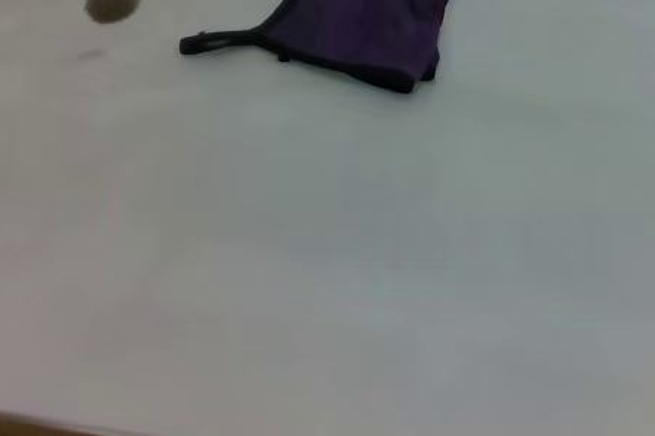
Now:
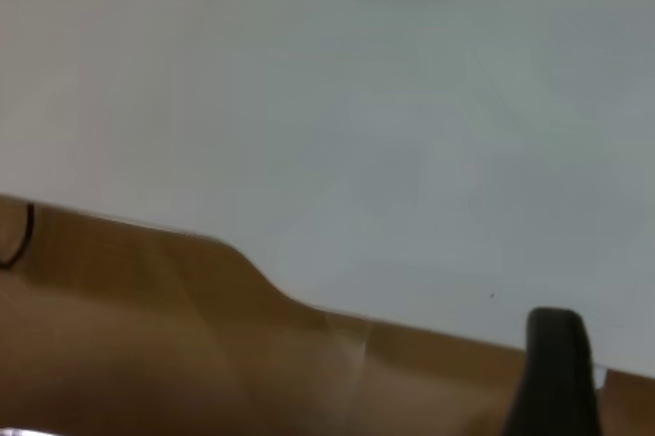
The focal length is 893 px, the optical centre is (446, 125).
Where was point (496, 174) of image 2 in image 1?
[486, 357]
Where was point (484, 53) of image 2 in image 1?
[467, 235]
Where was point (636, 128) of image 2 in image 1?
[625, 304]
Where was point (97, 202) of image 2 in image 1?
[63, 406]
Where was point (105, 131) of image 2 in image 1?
[76, 331]
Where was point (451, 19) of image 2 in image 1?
[432, 204]
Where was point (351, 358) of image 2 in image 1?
out of view
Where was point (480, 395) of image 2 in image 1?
out of view
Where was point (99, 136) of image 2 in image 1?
[70, 336]
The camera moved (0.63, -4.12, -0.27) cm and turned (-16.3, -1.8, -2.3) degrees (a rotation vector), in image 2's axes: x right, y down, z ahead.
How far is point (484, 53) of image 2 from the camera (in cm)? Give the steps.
In image 1: (467, 235)
Lens distortion: small
Without the rotation = (467, 235) rotated by (16.3, 1.8, 2.3) degrees = (496, -20)
Parallax in y = -20 - 53 = -73 px
Pixels from centre = -20 - 125 = -145 px
Depth = (focal length * move down - pixels from centre * move ahead) / parallax = (893 * (-4.12) - (-145) * (-0.27)) / (-73) = (-3679.16 - 39.15) / (-73) = -3718.31 / (-73) = 50.9 cm
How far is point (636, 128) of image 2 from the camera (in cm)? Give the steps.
In image 1: (625, 304)
Lens distortion: small
Without the rotation = (625, 304) rotated by (16.3, 1.8, 2.3) degrees = (649, 55)
Parallax in y = 55 - 128 = -73 px
Pixels from centre = 55 - 125 = -70 px
Depth = (focal length * move down - pixels from centre * move ahead) / parallax = (893 * (-4.12) - (-70) * (-0.27)) / (-73) = (-3679.16 - 18.9) / (-73) = -3698.06 / (-73) = 50.7 cm
